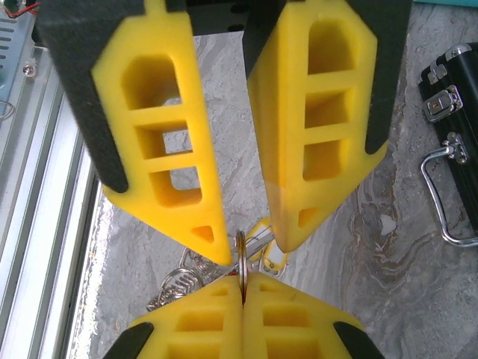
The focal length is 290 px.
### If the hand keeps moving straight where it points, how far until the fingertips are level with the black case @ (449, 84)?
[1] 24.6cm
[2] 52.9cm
1

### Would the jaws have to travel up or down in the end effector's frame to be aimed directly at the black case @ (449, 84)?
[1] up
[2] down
1

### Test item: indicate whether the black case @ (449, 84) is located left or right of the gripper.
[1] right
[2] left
1

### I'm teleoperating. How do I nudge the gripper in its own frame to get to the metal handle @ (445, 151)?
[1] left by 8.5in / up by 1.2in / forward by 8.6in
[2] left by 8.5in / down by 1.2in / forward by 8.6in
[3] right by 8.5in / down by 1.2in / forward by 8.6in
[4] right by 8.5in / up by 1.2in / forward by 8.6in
3

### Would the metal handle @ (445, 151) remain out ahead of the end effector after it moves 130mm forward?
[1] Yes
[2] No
1

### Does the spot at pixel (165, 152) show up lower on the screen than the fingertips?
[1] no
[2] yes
1

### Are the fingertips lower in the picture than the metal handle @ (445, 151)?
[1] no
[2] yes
2

